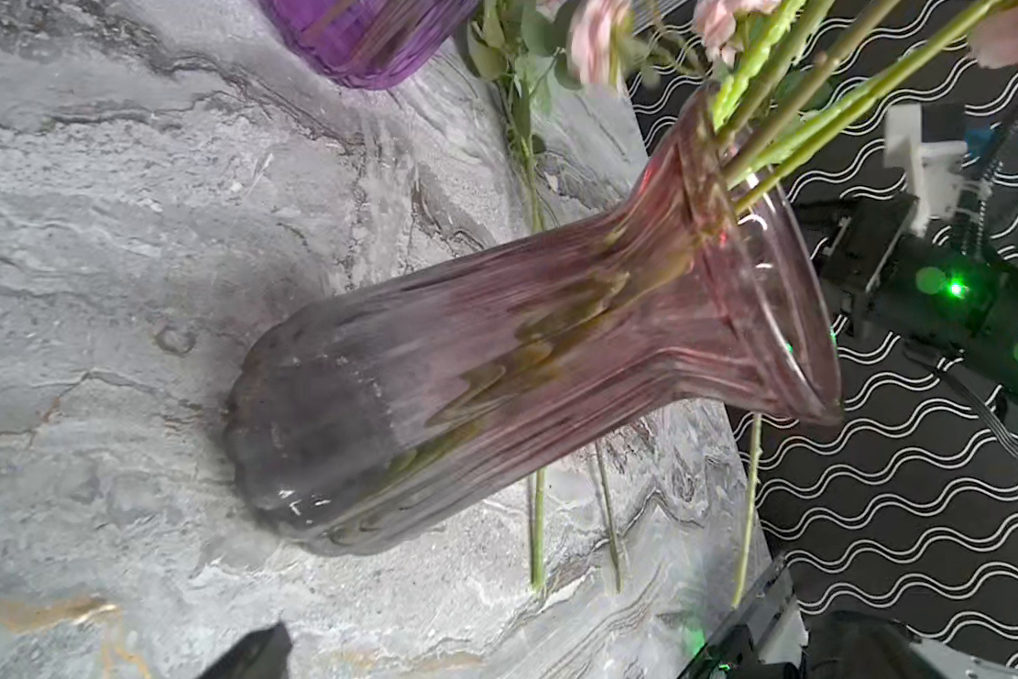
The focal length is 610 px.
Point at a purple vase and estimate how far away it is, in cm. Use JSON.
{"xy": [432, 383], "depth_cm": 20.0}
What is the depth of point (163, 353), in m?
0.231
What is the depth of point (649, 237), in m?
0.161
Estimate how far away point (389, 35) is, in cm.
33.8
